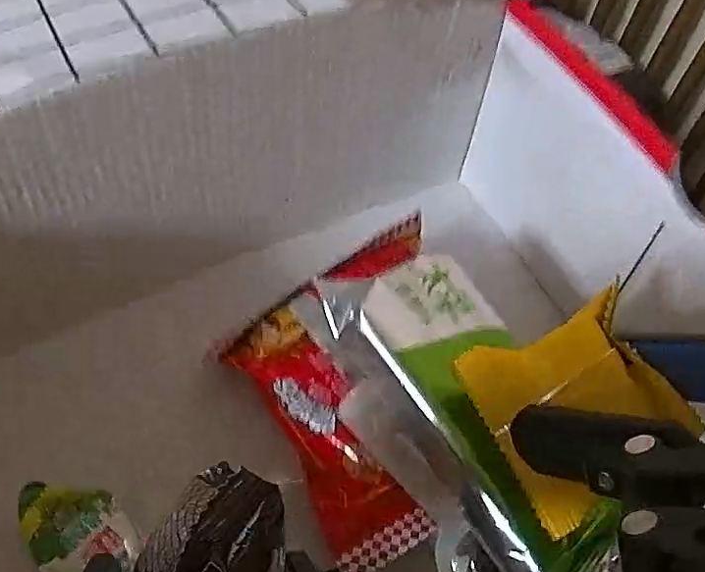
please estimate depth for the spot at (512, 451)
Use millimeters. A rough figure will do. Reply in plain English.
The distance from the camera to the spot at (512, 451) is 188 mm.
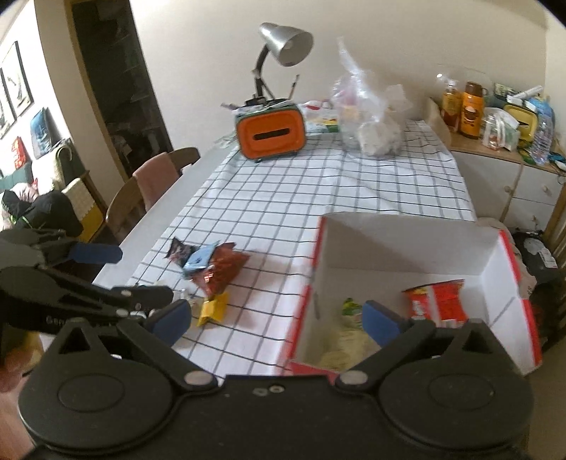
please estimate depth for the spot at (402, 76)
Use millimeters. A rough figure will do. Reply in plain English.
The distance from the camera to the spot at (402, 76) is 784 mm.
